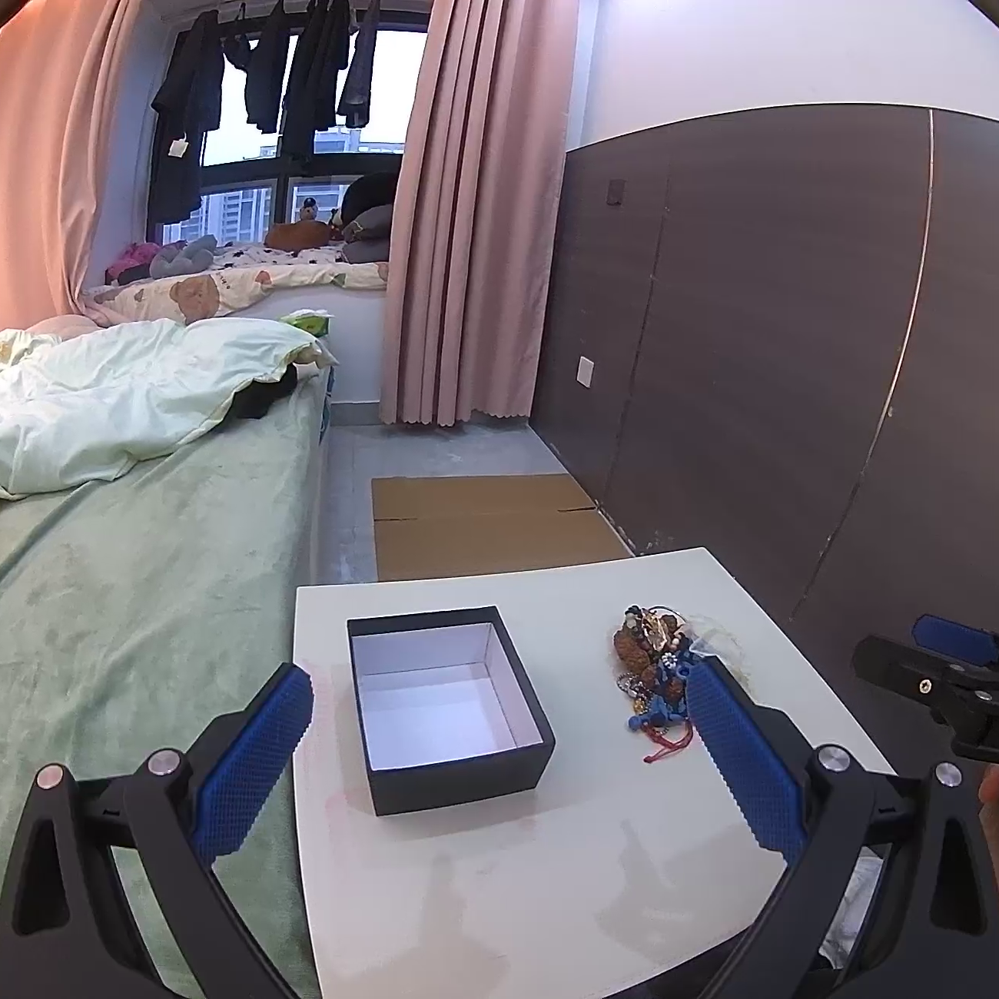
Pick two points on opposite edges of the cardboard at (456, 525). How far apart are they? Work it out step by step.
Physical size ≈ 68.7 cm
Opposite edges: (374, 530), (603, 517)
Size in pixels = sqrt((603 - 374)^2 + (530 - 517)^2) = 229 px
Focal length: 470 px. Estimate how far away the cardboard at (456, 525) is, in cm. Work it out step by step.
Distance from the camera = focal length * physical size / size in pixels = 470 * 68.7 / 229 = 141.0 cm
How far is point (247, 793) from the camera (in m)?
0.071
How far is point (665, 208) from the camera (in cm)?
97.2
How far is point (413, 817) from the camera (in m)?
0.242
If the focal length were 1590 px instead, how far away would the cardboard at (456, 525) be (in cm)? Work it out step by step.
Distance from the camera = focal length * physical size / size in pixels = 1590 * 68.7 / 229 = 477.0 cm
